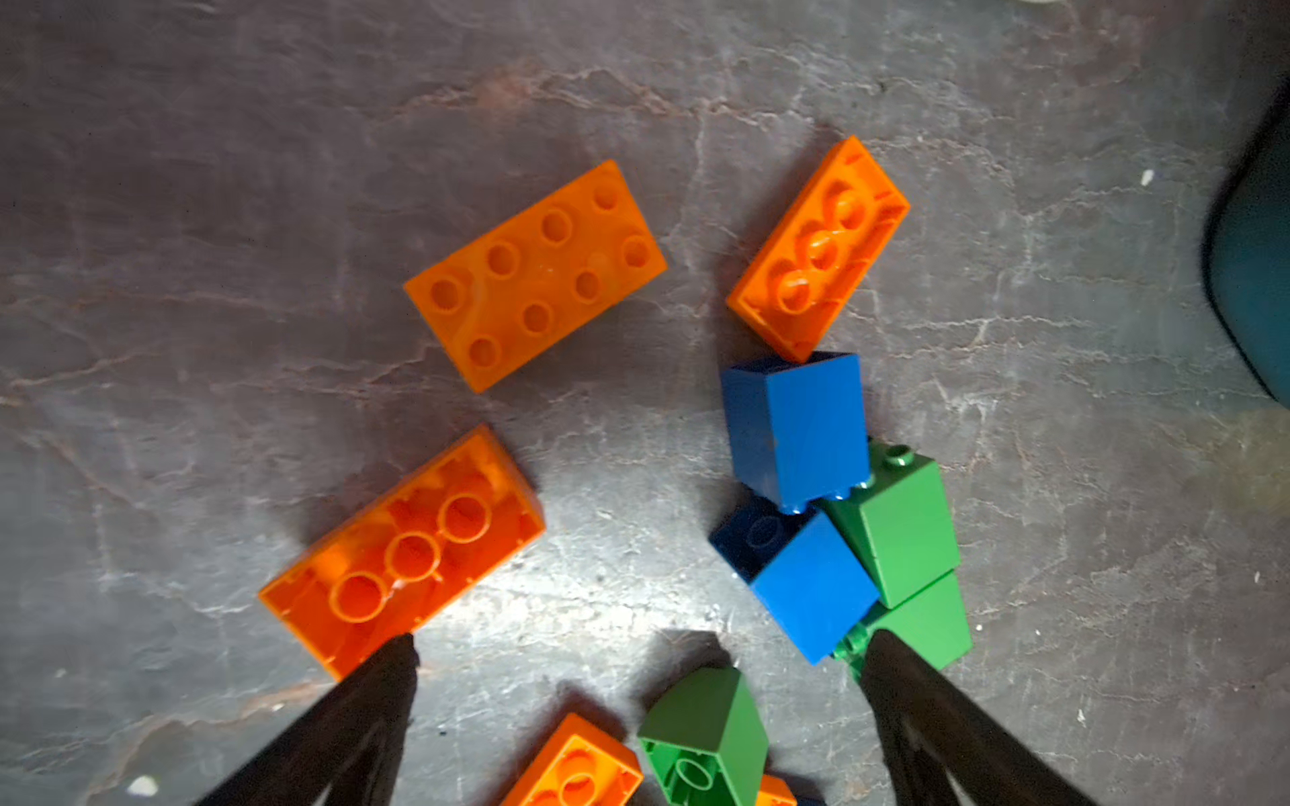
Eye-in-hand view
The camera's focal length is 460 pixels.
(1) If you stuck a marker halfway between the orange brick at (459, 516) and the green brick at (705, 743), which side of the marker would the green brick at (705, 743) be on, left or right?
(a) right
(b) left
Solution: a
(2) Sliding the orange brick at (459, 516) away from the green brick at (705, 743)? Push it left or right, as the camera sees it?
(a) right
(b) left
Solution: b
